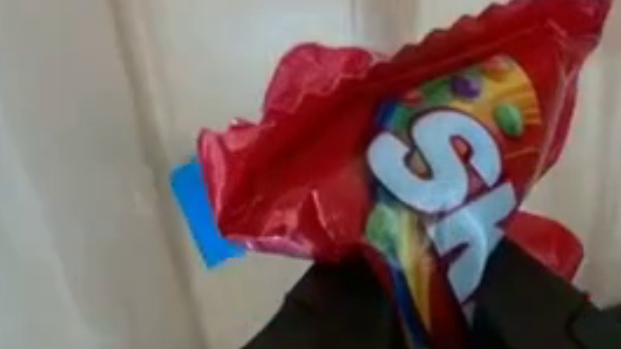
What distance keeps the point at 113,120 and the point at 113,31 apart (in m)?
0.025

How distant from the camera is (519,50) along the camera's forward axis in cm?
8.9

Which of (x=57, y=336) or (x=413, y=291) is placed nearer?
(x=413, y=291)

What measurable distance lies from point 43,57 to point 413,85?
115mm

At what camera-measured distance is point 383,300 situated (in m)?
0.076

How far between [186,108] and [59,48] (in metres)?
0.034

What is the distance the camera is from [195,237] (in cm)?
21.8

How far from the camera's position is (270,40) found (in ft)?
0.602

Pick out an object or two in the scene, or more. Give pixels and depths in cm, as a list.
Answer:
- red candy packet (422, 158): 8.4 cm

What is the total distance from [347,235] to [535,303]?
0.020m

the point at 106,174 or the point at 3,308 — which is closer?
the point at 106,174

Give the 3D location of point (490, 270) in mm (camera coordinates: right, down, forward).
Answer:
(20, 10, 83)

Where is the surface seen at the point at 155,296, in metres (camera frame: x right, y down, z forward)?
(-0.045, 0.036, 0.231)

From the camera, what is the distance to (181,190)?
0.205 meters

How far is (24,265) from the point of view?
0.213 meters

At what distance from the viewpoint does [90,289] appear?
224 mm

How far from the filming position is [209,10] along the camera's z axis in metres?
0.175
